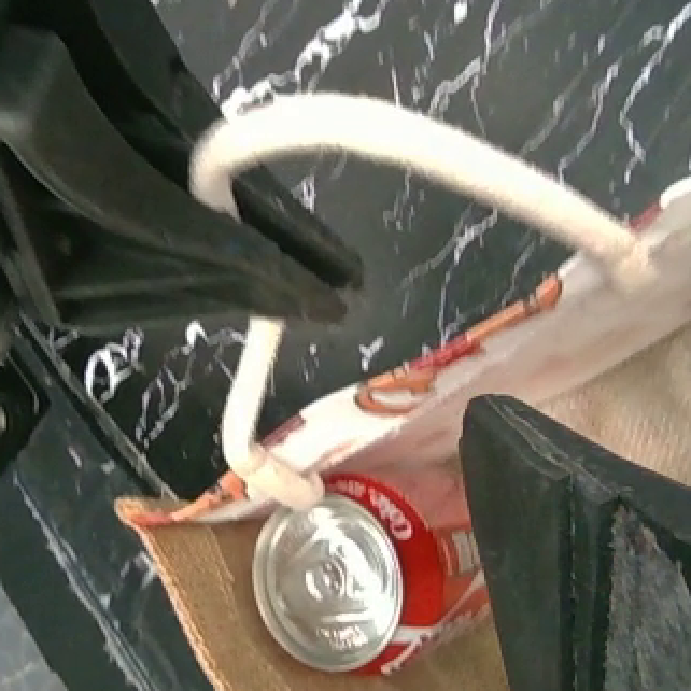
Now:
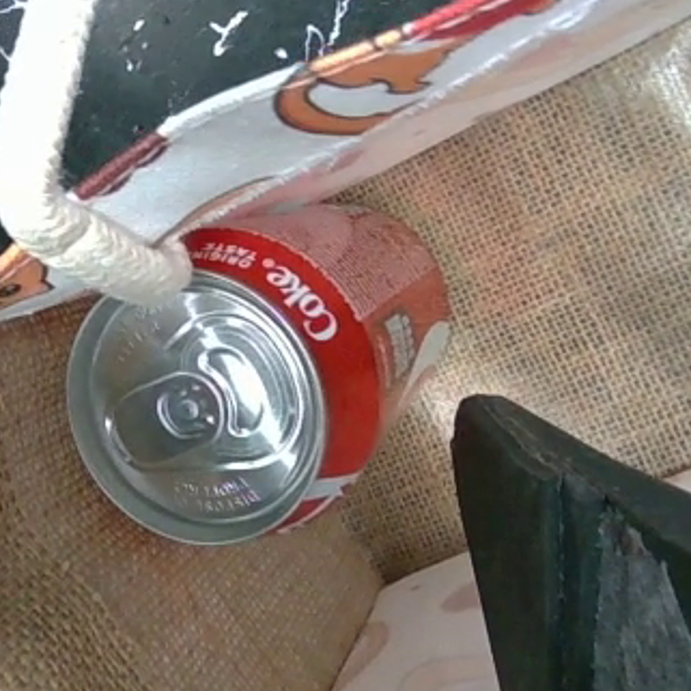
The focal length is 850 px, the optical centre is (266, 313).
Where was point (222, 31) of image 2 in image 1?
[367, 351]
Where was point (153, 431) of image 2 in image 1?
[303, 594]
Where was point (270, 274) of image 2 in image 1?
[372, 498]
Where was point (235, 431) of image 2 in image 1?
[351, 594]
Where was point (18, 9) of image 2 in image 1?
[238, 343]
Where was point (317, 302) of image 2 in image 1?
[399, 514]
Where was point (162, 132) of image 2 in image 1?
[302, 415]
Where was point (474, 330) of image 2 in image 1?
hidden
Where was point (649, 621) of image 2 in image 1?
on the gripper
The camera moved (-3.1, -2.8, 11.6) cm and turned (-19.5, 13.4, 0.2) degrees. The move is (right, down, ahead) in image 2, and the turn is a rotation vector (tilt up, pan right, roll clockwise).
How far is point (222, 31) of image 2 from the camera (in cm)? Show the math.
In image 1: (367, 351)
Lens distortion: small
With the camera's turn undone = (367, 351) rotated by (19.5, -13.4, -0.2) degrees = (165, 53)
Shift in x = 165 − 222 = -57 px
Pixels from centre = 165 − 266 = -101 px
Depth = (focal length × move right − pixels from centre × move ahead) ÷ shift = (850 × (-3.1) − (-101) × 11.6) ÷ (-57) = (-2635 − (-1171.6)) ÷ (-57) = -1463.4 ÷ (-57) = 25.7 cm
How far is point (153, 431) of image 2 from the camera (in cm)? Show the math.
In image 1: (303, 594)
Lens distortion: small
With the camera's turn undone = (303, 594) rotated by (19.5, -13.4, -0.2) degrees = (104, 296)
Shift in y = 296 − 431 = -135 px
Pixels from centre = 296 − 313 = -17 px
Depth = (focal length × move down − pixels from centre × move ahead) ÷ shift = (850 × (-2.8) − (-17) × 11.6) ÷ (-135) = (-2380 − (-197.2)) ÷ (-135) = -2182.8 ÷ (-135) = 16.2 cm
